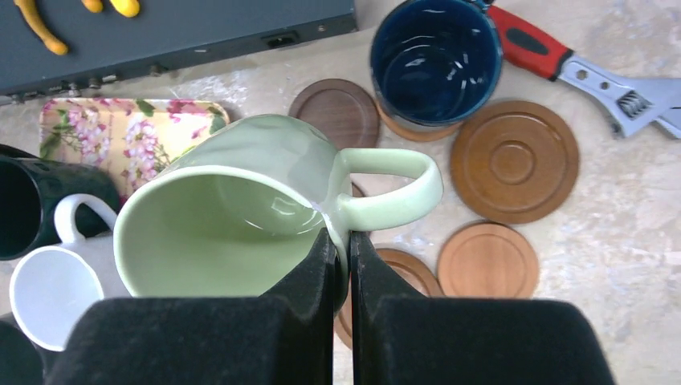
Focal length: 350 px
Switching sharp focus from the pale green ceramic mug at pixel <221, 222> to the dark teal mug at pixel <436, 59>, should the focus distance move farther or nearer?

farther

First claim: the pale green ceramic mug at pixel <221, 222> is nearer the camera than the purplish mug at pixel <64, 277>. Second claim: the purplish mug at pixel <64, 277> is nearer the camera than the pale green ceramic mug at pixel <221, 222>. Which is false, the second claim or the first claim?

the second claim

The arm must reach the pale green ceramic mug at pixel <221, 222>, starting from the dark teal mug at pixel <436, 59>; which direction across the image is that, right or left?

left

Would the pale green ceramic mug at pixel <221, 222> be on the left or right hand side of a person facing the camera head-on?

right

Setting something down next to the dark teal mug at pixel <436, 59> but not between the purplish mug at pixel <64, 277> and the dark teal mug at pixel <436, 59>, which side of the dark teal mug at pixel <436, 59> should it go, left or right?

right

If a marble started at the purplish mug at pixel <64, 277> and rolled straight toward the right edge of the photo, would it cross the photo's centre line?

yes

